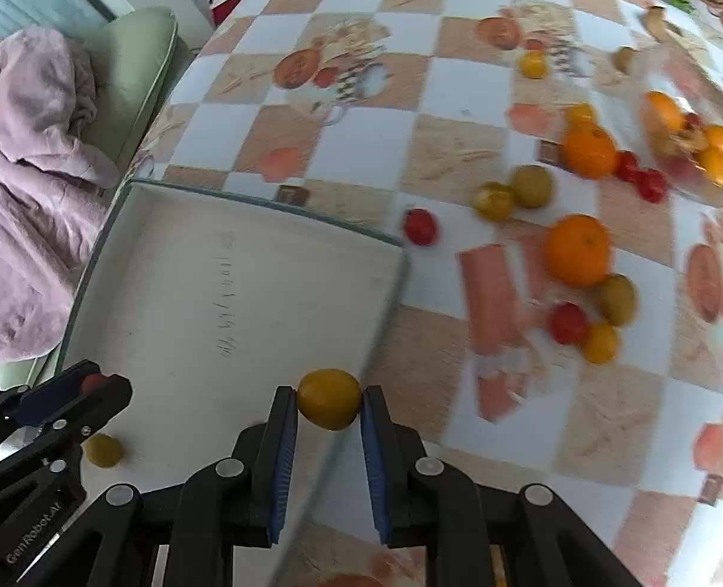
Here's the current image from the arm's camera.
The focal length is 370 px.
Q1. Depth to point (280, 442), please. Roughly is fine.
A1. 8cm

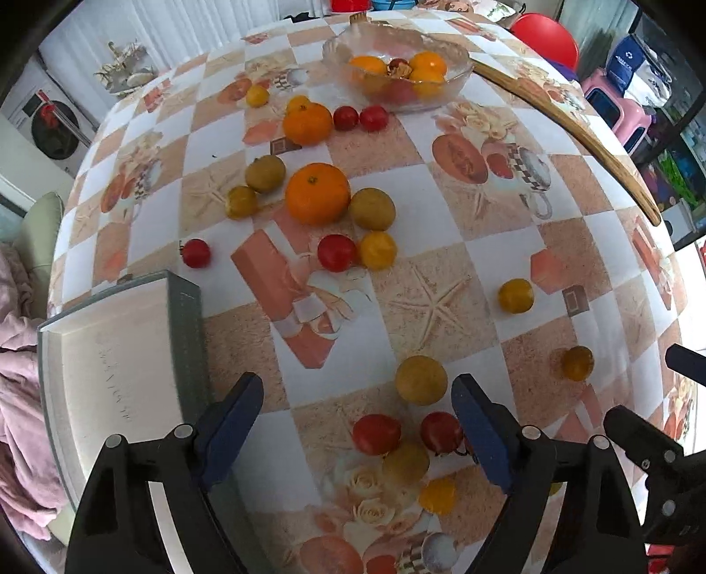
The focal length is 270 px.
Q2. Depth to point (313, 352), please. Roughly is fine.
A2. 15cm

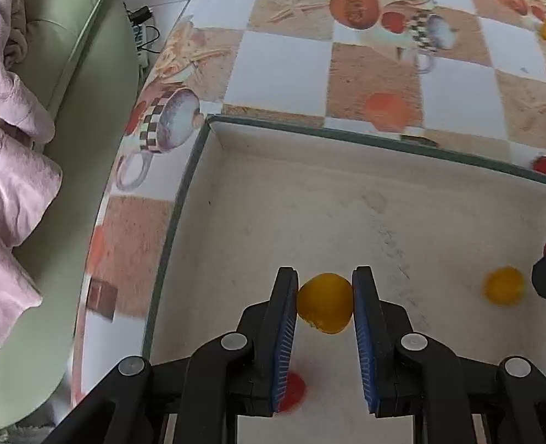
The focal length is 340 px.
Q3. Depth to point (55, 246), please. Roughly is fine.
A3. 51cm

